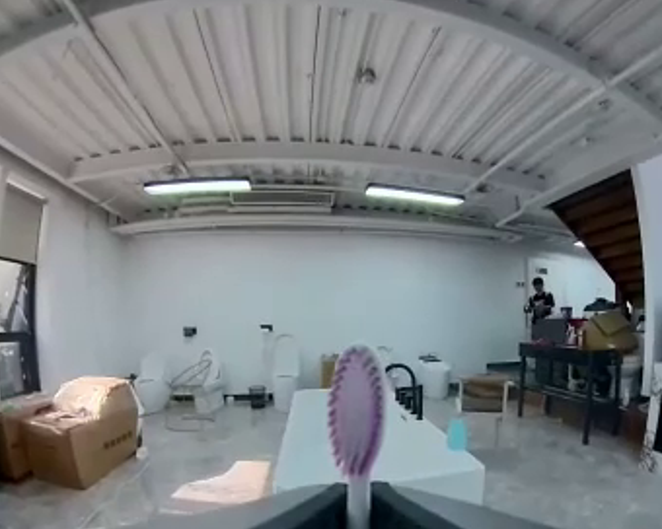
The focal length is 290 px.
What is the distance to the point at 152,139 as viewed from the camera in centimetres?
282.1

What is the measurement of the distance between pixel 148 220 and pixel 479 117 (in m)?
4.248

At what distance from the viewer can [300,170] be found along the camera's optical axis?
3.631 metres

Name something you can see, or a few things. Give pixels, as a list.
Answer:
- purple toothbrush [357,411]

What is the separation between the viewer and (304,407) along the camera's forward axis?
172.1cm

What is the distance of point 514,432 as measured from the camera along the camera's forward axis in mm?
2167

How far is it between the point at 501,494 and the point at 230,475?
189.5 centimetres

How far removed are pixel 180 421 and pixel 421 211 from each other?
4.533m

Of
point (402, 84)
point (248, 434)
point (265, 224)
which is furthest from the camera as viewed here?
point (265, 224)

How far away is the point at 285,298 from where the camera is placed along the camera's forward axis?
431.7 cm

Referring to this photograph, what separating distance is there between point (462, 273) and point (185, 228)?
14.217ft

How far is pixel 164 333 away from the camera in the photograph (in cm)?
410.1

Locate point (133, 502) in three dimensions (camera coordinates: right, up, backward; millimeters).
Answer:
(-1332, -1408, -1301)

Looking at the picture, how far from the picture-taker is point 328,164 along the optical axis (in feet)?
10.167

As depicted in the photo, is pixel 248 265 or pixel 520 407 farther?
pixel 248 265

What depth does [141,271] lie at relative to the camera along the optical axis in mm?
4287

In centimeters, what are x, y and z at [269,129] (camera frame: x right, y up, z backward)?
(-59.2, 131.1, -284.2)

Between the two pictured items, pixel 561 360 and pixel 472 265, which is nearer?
pixel 561 360
